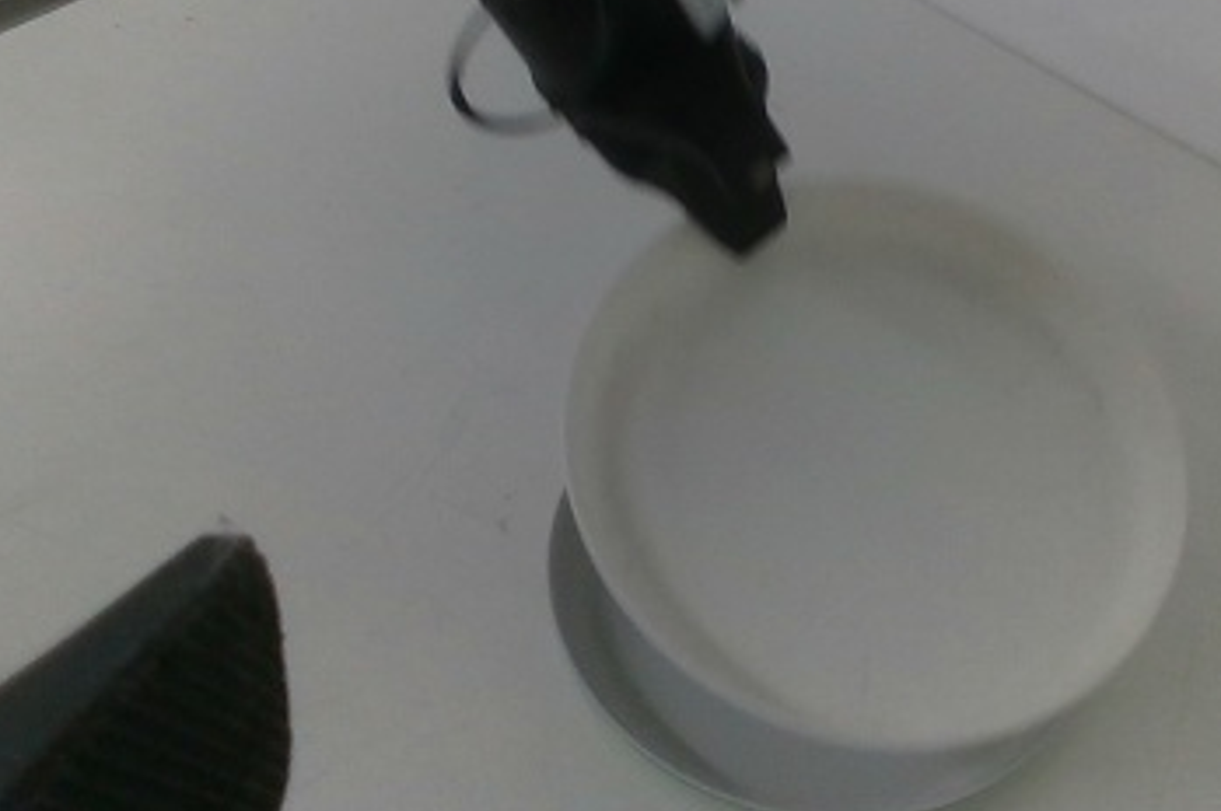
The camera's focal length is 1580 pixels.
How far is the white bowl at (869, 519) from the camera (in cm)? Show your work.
Actual size ≈ 19.3 cm
Edges: (569, 469), (1181, 542)
Size in the image = √((1181 − 569)² + (542 − 469)²) = 616 px
Depth = focal length × actual size ÷ size in the image = 1580 × 19.3 ÷ 616 = 49.5 cm
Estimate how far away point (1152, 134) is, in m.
0.728
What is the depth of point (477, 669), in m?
0.513
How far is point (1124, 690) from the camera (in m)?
0.518
